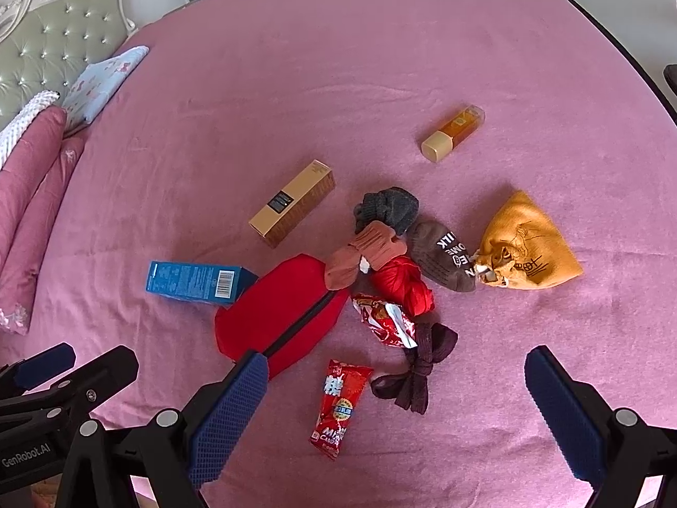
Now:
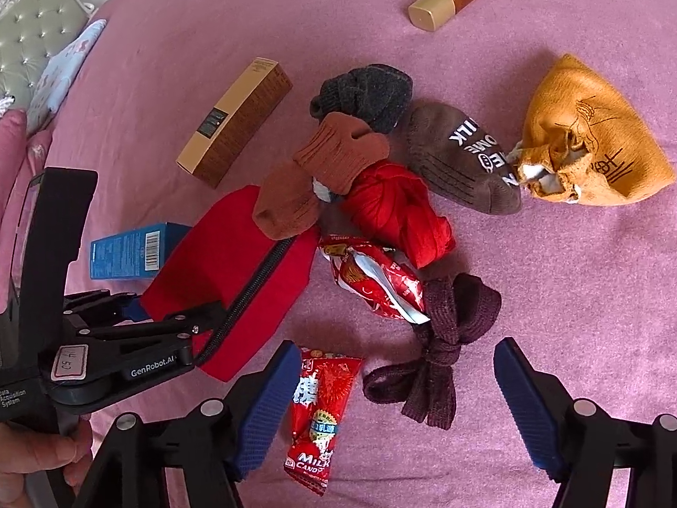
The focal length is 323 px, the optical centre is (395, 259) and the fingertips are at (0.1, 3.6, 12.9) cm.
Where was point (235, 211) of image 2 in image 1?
[296, 269]
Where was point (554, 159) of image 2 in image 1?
[494, 262]
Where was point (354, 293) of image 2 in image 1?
[374, 327]
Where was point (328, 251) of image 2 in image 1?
[360, 302]
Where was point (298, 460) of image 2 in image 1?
[322, 433]
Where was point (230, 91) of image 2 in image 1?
[295, 181]
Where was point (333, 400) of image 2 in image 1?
[352, 393]
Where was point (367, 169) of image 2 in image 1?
[393, 258]
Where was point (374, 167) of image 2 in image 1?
[396, 257]
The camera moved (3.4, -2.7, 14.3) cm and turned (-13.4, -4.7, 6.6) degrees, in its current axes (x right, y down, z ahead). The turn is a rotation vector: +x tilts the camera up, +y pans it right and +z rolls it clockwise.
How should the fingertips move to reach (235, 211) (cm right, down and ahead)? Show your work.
Same point in image 1: (296, 269)
Lens distortion: too large to triangulate
Depth by eye ≈ 19.6 cm
Right of the camera ≈ -10.7 cm
Down from the camera ≈ -3.2 cm
Offset = (right, down, depth) - fingertips = (-10.7, -3.2, 19.6) - (0.1, 3.6, 12.9) = (-10.8, -6.8, 6.7) cm
Between the fingers? no
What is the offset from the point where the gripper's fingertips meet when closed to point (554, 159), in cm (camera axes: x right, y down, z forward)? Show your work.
Same point in image 1: (494, 262)
Lens distortion: too large to triangulate
Depth by eye ≈ 15.1 cm
Right of the camera ≈ 8.5 cm
Down from the camera ≈ -5.3 cm
Offset = (right, down, depth) - fingertips = (8.5, -5.3, 15.1) - (0.1, 3.6, 12.9) = (8.4, -8.9, 2.2) cm
Between the fingers? no
